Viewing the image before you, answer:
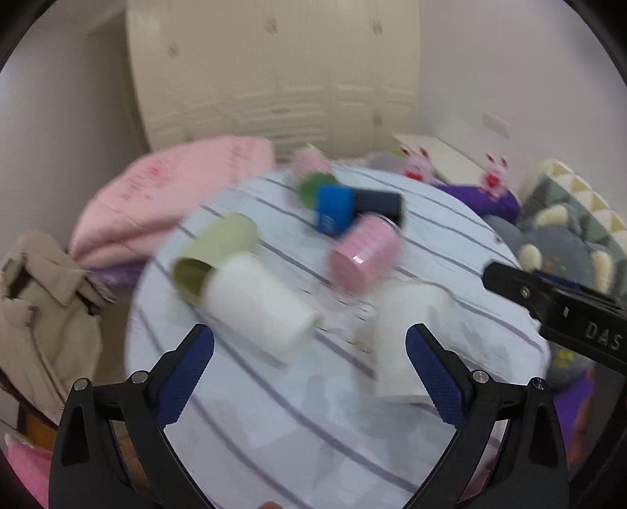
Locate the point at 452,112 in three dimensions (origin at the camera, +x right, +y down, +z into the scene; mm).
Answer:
(998, -1001, 1226)

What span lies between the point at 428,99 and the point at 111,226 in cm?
219.0

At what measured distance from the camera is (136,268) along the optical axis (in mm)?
817

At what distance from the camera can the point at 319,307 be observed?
9.54 inches

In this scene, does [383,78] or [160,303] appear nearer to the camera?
[160,303]

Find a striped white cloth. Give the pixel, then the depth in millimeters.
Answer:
[298,411], 166 millimeters

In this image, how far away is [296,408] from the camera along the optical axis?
0.167 m

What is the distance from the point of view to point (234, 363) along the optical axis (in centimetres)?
19.7

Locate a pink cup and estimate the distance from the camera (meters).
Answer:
[365,246], 0.230 meters

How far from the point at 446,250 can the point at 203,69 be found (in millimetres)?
2007

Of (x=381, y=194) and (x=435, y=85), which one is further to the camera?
(x=435, y=85)

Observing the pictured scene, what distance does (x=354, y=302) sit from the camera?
0.244m

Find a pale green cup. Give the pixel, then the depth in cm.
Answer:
(216,250), 21.1 cm

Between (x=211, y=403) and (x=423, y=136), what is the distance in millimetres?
1947

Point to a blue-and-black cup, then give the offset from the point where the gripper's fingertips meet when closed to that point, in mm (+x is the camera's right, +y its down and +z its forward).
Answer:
[349, 207], offset (49, -94, 152)

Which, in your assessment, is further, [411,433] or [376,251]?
[376,251]

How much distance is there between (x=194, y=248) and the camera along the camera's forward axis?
21.1 centimetres

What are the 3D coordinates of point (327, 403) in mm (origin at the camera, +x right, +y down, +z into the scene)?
(16, 119, 170)

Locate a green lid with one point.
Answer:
(318, 187)

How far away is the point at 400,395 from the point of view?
0.472ft

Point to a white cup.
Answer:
(400, 340)

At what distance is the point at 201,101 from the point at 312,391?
2.065 metres

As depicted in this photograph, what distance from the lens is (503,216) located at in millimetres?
645
